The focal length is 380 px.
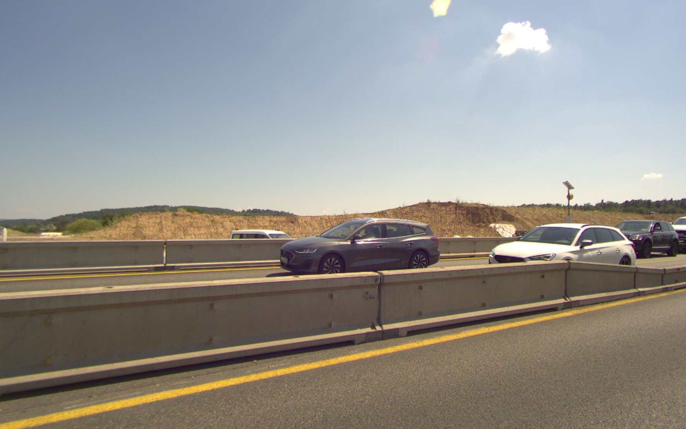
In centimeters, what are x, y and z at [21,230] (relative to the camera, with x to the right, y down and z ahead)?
(-4025, 194, 4781)

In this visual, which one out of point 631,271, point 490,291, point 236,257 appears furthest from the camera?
point 236,257

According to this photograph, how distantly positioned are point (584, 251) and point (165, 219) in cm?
5174

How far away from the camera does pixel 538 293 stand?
21.0 ft

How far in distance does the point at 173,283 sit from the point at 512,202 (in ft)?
237

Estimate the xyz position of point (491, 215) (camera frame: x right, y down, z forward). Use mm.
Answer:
(25028, 175, 64177)

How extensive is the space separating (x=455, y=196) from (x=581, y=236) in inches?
2395

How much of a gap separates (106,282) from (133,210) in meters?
48.6

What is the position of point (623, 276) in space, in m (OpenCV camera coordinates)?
(5.83, 1.24, 7.91)

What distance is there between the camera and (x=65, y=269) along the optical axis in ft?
31.6

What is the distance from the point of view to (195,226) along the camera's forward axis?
171 ft

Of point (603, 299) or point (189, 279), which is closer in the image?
point (603, 299)

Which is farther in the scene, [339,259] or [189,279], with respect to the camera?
[339,259]

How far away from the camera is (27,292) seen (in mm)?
7060

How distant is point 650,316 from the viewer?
604 cm

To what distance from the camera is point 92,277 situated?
8.52m

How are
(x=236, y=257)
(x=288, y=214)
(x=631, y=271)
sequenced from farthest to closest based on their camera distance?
(x=288, y=214)
(x=236, y=257)
(x=631, y=271)

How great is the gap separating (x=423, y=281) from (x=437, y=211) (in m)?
62.3

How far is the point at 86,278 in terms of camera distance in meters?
8.68

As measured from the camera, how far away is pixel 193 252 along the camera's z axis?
35.4 feet

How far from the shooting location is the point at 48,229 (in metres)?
50.3

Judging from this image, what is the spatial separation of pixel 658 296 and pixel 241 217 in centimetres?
5397

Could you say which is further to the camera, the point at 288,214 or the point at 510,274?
the point at 288,214
